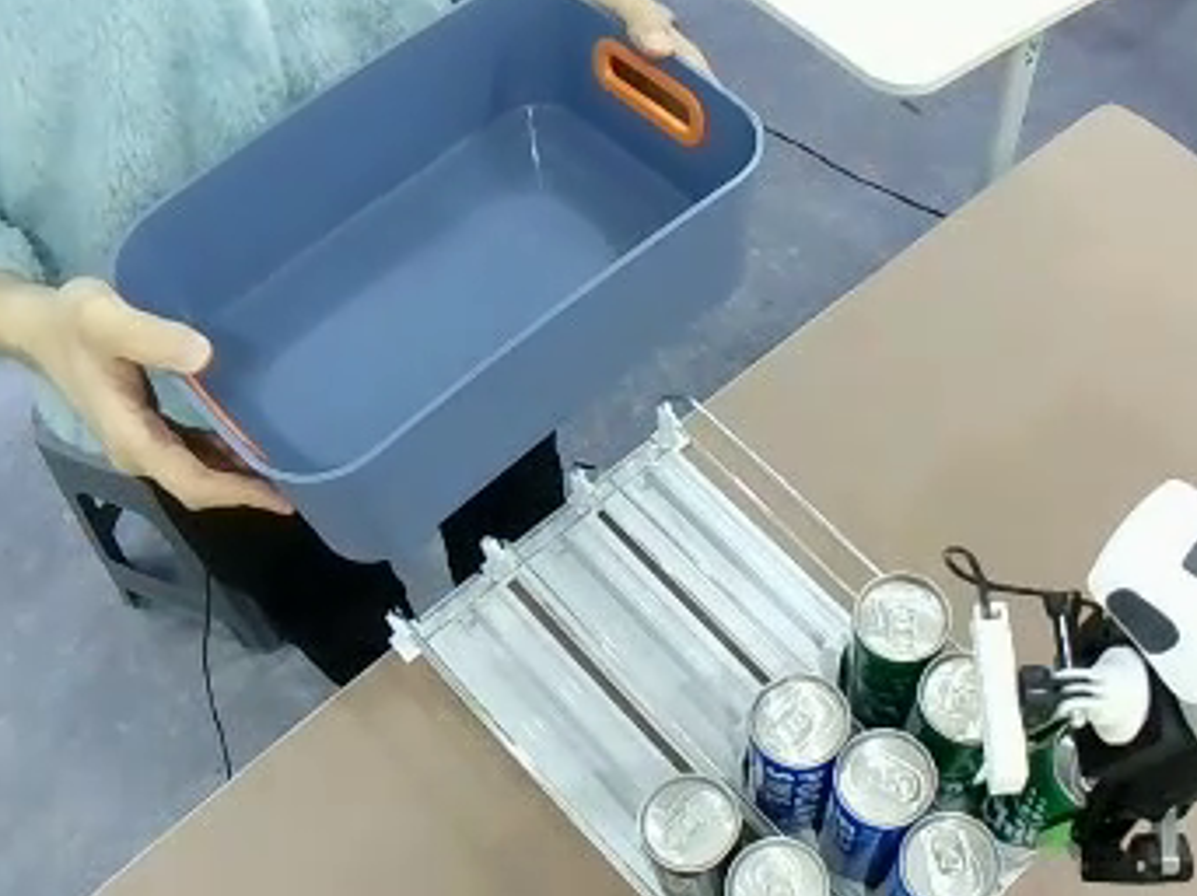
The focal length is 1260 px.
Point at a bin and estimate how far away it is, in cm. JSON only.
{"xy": [418, 264], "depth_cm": 65.4}
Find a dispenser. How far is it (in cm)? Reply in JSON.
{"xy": [596, 586], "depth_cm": 81.3}
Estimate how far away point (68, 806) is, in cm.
162.8
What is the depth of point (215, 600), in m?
1.759
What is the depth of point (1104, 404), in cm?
87.7
